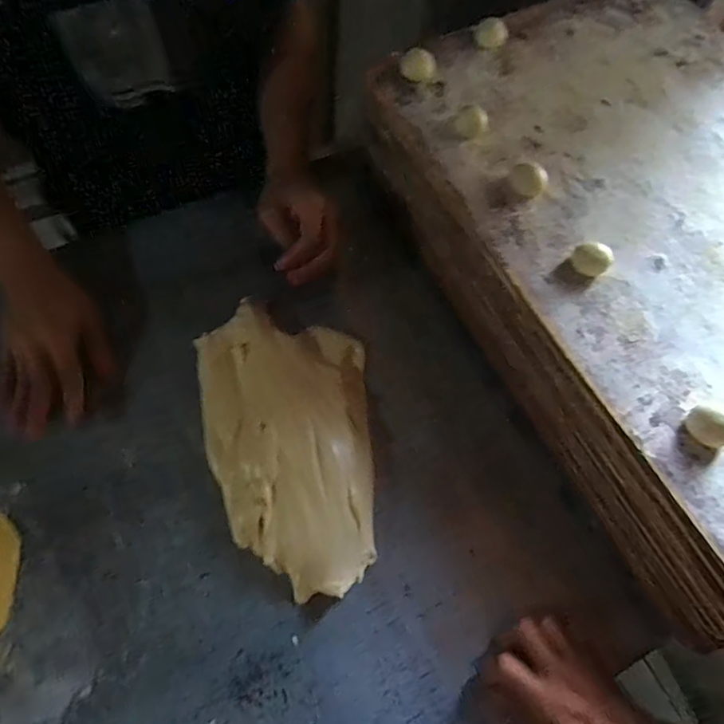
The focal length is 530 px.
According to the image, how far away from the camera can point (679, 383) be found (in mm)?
439

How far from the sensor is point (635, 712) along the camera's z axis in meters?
0.421

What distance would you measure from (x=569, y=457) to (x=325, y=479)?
0.236m

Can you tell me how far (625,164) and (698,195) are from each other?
0.248 feet

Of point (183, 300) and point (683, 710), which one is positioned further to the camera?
point (683, 710)

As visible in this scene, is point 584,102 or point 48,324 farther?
point 584,102

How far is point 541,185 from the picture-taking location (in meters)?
0.505

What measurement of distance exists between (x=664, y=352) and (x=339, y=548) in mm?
326

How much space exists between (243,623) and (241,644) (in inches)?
0.64

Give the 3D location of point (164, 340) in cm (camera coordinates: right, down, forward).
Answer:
(-21.1, -2.3, 56.7)

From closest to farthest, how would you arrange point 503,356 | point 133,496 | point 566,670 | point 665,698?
point 566,670
point 133,496
point 503,356
point 665,698

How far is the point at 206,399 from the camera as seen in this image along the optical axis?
20.73 inches

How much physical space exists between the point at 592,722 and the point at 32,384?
56.0cm

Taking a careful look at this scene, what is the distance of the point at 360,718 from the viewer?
0.432m

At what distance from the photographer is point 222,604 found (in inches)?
17.99

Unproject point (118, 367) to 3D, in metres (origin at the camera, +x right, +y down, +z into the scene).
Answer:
(-0.248, 0.005, 0.540)

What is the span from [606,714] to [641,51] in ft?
2.265

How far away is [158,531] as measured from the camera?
0.476m

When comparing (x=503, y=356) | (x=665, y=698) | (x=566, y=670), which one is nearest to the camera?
(x=566, y=670)

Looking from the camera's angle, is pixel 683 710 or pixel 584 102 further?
pixel 683 710

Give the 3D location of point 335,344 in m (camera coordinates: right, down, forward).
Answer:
(-0.028, -0.019, 0.556)

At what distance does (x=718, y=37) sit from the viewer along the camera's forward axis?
2.149ft

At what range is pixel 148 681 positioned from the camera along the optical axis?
432 millimetres
